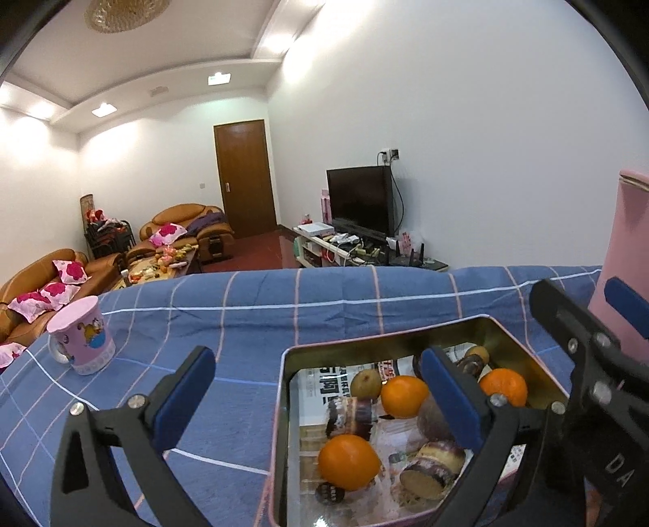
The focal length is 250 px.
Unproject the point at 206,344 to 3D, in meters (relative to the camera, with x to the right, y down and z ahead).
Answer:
(-0.131, 0.080, 0.267)

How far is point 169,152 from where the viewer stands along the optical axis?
319.8 cm

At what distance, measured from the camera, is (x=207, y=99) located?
3.146 metres

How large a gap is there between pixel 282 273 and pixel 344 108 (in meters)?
2.036

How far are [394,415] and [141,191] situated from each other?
4485 millimetres

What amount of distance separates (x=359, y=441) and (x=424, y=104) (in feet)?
4.961

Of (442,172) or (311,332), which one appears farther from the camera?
(442,172)

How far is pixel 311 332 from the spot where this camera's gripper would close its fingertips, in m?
0.125

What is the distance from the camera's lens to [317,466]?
137 mm

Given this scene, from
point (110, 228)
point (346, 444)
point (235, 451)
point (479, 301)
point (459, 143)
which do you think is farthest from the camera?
point (110, 228)

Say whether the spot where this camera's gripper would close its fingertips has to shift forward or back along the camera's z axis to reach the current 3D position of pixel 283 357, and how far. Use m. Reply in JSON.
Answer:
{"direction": "forward", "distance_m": 0.057}

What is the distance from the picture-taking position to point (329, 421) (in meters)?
0.145

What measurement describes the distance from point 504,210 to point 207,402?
121.5 centimetres

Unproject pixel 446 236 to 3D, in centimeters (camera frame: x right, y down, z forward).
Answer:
(70.9, -22.6, 122.2)

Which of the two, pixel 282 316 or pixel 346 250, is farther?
pixel 346 250

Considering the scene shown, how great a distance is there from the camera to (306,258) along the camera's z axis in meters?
2.350

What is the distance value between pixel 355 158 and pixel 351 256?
0.892m

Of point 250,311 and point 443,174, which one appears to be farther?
point 443,174

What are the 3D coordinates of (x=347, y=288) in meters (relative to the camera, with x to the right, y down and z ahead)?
(0.033, 0.013, 0.269)

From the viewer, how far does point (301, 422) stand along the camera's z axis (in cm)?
17.5

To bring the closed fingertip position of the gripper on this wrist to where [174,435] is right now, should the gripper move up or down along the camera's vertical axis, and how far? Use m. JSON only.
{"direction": "down", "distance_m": 0.018}

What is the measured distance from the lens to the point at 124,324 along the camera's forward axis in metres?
0.305

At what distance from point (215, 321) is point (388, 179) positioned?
137.1cm

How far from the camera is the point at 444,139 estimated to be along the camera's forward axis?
1.026 meters

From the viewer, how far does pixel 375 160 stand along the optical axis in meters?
1.616

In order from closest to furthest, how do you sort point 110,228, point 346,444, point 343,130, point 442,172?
point 346,444 → point 442,172 → point 343,130 → point 110,228

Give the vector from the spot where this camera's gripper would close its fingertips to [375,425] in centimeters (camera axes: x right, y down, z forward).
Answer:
(4.5, 8.1, 3.4)
